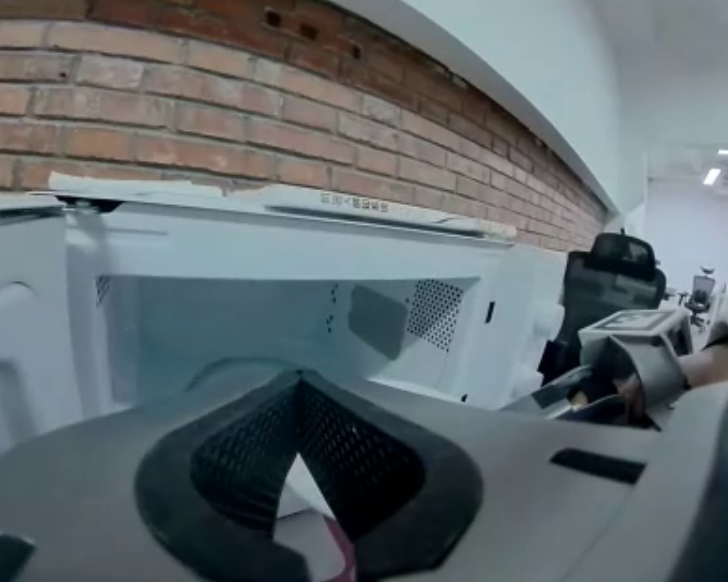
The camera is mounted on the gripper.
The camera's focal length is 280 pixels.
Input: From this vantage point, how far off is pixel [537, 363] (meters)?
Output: 0.35
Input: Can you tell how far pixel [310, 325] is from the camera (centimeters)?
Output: 47
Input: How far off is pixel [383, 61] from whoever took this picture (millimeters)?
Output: 529
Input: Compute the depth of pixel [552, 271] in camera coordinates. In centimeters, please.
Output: 30
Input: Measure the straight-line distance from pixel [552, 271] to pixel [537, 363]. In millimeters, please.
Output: 119
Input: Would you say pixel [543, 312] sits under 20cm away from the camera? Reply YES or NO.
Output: NO
